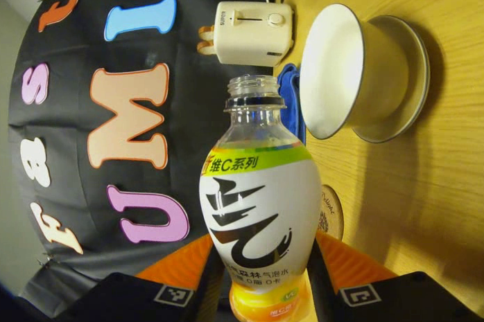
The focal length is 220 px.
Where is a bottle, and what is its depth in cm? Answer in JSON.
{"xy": [258, 180], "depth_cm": 8.2}
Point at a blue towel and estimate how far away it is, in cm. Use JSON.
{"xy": [296, 124], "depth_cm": 31.4}
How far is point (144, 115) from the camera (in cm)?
57.8
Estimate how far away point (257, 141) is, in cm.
9.0
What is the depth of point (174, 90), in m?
0.587
